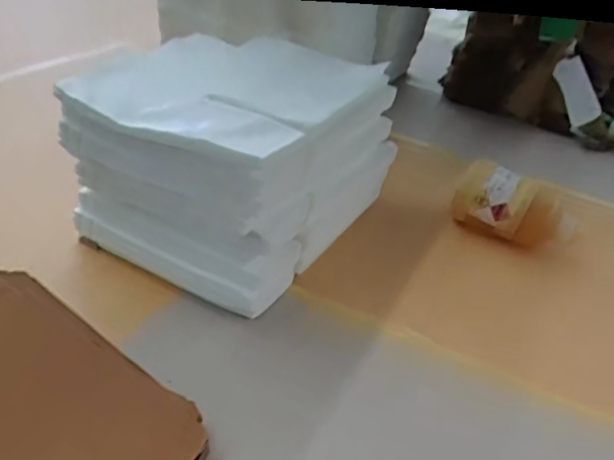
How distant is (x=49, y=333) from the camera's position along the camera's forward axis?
0.335 metres

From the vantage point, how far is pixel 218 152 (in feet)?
1.238

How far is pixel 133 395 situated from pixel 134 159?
0.541 feet

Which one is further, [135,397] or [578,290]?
[578,290]

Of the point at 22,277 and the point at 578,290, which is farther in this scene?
the point at 578,290

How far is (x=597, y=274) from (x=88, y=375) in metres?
0.495

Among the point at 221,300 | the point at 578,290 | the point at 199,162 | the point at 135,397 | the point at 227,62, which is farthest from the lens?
the point at 578,290

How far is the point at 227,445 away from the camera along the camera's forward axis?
35.4 centimetres

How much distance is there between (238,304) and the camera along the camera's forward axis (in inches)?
16.96

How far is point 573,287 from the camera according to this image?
61.1cm

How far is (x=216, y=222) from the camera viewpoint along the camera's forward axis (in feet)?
1.358

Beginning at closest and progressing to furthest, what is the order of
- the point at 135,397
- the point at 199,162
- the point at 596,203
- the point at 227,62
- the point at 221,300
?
the point at 135,397 < the point at 199,162 < the point at 221,300 < the point at 227,62 < the point at 596,203

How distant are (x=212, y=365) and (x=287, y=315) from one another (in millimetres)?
72

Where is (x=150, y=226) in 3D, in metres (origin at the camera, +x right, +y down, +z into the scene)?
(-0.117, -0.003, 0.446)

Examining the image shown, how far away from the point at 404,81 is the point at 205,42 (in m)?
0.500

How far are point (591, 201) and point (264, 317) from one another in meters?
0.439

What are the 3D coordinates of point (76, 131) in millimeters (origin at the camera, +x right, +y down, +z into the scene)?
(-165, -71, 428)

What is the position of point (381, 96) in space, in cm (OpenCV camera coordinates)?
(6.5, -11.8, 52.9)

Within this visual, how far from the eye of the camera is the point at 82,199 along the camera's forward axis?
471mm

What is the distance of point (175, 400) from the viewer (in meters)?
0.351

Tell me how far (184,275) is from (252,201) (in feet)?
0.316

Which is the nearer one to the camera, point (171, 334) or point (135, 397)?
point (135, 397)

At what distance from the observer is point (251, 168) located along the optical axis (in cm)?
37.1
